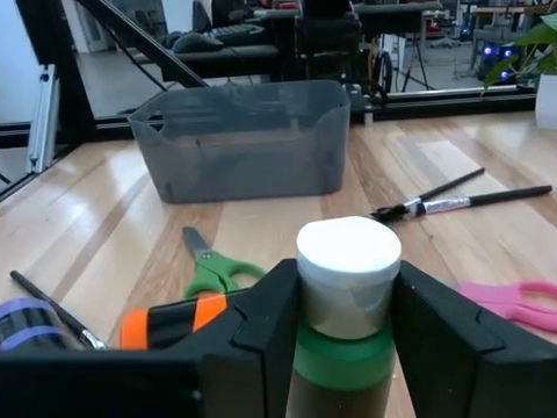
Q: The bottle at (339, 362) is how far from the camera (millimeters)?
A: 89 mm from the camera.
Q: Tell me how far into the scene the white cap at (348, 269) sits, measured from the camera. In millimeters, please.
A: Maybe 83 mm.
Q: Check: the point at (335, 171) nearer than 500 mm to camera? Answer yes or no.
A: yes
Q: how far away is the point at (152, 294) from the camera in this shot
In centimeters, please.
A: I'd estimate 25.1 cm.
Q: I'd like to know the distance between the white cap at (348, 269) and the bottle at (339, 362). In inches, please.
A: approx 0.9 in
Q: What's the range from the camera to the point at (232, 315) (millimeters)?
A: Somewhere near 71 mm.
